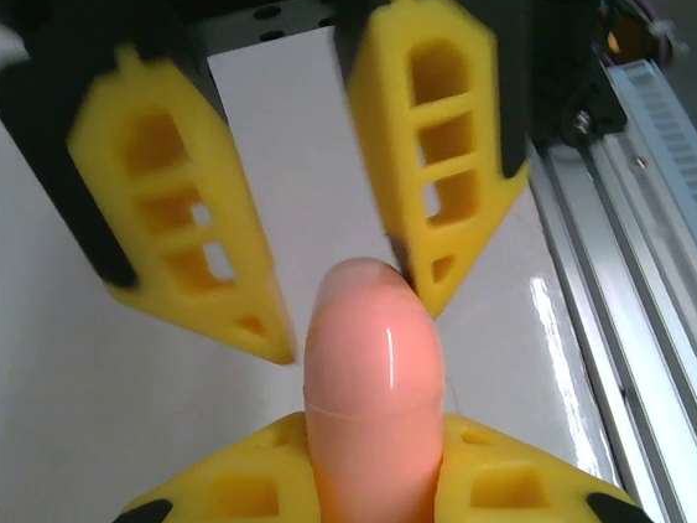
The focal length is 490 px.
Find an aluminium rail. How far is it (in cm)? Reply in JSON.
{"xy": [669, 279], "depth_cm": 30.3}
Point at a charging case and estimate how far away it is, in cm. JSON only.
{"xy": [372, 378], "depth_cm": 6.4}
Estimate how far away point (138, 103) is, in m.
0.07
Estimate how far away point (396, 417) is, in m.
0.06
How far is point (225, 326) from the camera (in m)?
0.09
